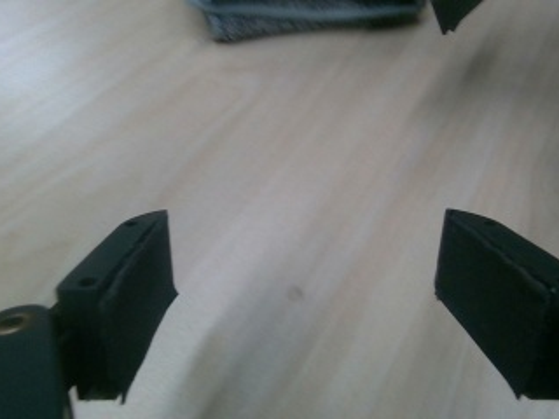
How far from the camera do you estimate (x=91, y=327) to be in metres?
0.06

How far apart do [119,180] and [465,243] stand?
145 mm

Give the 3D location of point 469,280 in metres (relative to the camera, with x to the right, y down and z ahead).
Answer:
(0.039, 0.015, 0.079)

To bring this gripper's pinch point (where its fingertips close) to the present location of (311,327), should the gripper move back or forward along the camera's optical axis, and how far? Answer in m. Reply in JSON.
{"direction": "forward", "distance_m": 0.030}

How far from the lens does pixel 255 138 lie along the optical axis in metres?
0.19

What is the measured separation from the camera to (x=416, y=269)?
160 mm

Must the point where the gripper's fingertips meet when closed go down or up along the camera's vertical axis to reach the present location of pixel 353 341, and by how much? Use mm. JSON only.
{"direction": "down", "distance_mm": 42}

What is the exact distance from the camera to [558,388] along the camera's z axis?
62 millimetres

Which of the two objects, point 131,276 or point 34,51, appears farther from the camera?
point 34,51

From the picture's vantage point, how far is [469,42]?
0.808ft

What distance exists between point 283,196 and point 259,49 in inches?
4.12

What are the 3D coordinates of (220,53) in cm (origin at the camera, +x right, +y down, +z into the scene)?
(-3.4, -9.2, 22.2)

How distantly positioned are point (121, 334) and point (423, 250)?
0.13 m

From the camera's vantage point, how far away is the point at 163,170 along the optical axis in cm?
17.5

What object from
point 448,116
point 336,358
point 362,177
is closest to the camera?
point 336,358

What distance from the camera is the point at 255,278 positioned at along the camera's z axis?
152 millimetres

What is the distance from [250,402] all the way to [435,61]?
21.6 centimetres

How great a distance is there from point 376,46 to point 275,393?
20.6 cm

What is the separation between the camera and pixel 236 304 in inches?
5.73

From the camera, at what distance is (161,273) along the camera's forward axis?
0.285 feet

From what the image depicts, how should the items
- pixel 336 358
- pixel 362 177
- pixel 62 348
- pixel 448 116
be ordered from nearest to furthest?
pixel 62 348 → pixel 336 358 → pixel 362 177 → pixel 448 116

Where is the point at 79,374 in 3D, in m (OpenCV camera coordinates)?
(-0.034, 0.028, 0.063)

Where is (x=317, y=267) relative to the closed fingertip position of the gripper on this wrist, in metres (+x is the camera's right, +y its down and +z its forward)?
(0.009, 0.017, 0.043)

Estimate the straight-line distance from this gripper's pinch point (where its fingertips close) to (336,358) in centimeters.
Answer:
5.5

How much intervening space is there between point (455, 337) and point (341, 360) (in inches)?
1.79

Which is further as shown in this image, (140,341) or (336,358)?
(336,358)

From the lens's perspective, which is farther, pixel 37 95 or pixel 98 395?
pixel 37 95
